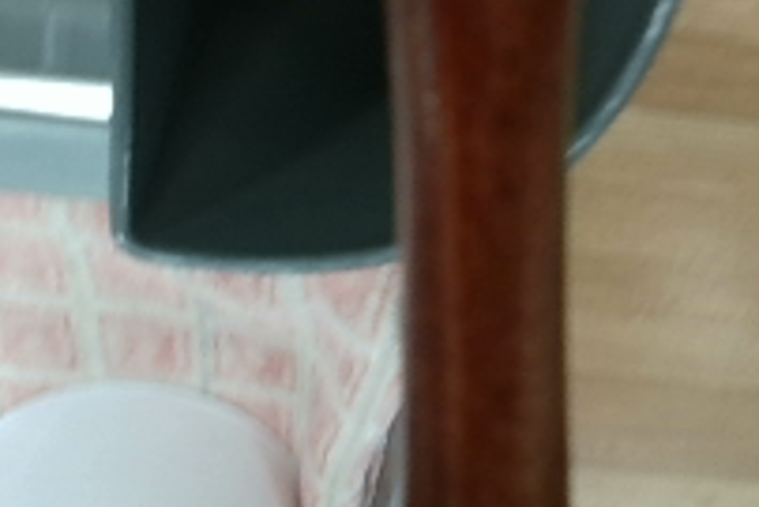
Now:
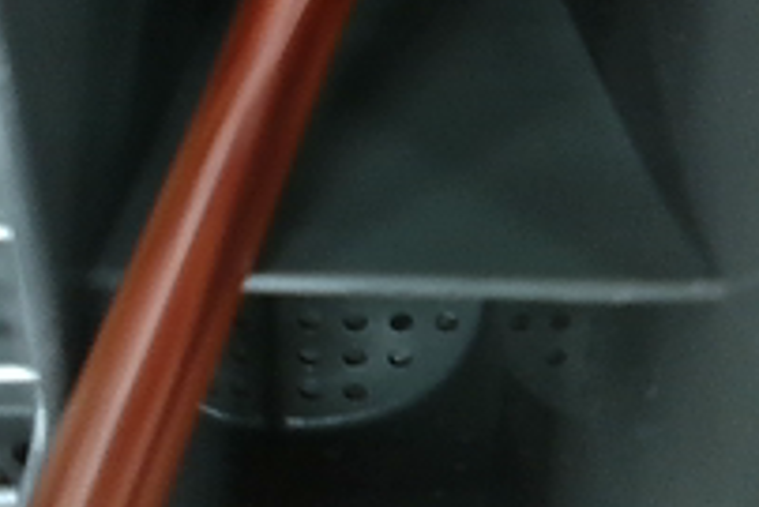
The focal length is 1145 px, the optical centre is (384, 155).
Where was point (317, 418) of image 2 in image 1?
out of view
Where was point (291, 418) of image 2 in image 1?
out of view
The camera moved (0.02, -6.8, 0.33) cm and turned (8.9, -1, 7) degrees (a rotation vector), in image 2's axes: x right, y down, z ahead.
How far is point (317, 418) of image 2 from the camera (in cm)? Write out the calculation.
In image 1: out of view, so can't triangulate
Estimated depth: about 21.3 cm
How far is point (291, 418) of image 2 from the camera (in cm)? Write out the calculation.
In image 1: out of view, so can't triangulate
Estimated depth: about 21.3 cm
